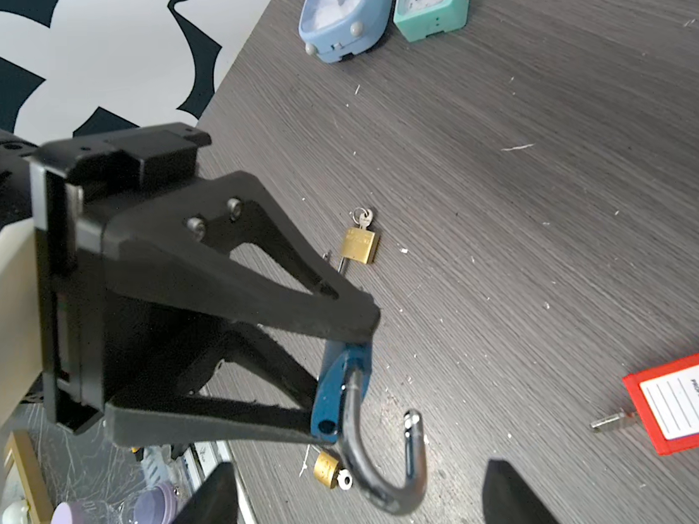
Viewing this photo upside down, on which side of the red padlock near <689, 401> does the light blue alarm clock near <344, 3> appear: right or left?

right

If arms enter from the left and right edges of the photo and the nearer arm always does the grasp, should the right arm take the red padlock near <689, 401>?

yes

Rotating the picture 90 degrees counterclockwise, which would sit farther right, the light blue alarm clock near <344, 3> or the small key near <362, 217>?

the small key

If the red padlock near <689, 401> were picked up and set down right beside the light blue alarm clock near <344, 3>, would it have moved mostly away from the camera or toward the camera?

away from the camera

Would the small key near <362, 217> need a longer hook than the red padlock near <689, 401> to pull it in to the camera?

yes

